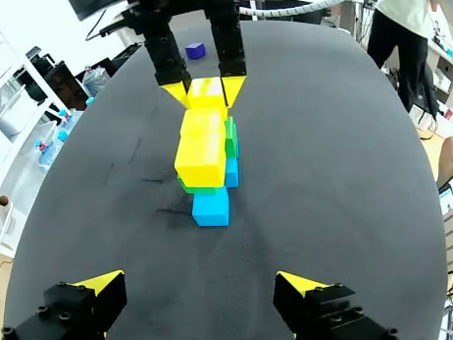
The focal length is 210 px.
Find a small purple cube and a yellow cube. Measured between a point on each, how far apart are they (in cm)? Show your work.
Small purple cube: pixel (196, 51), depth ≈ 36.7 cm
Yellow cube: pixel (201, 155), depth ≈ 14.1 cm
Offset in the image plane ≈ 29.0 cm
Depth offset = 36.7 − 14.1 = 22.6 cm
Straight-line distance = √(offset in the image plane² + depth offset²) = √(29.0² + 22.6²) = 36.8 cm
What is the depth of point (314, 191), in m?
0.199
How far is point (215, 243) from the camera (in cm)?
20.2
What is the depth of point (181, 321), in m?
0.174
